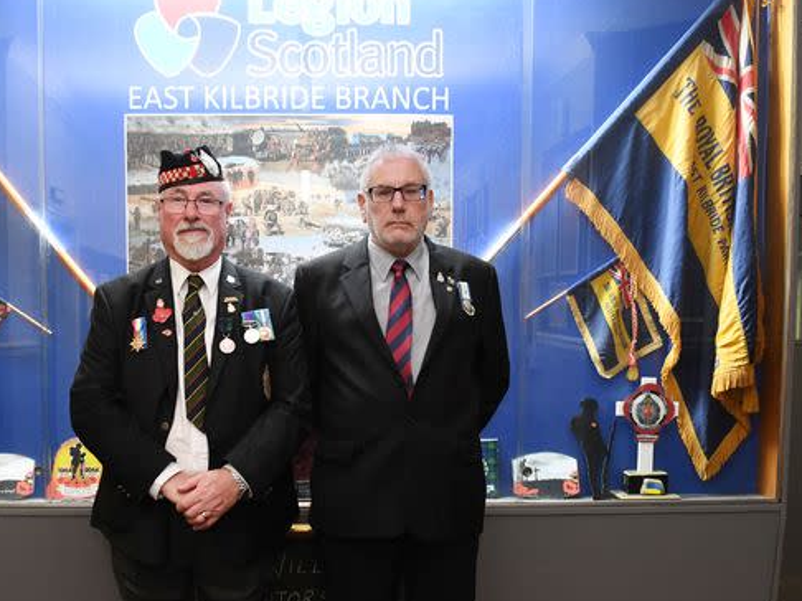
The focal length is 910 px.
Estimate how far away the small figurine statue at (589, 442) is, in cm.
291.4
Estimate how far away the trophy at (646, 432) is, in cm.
290.4
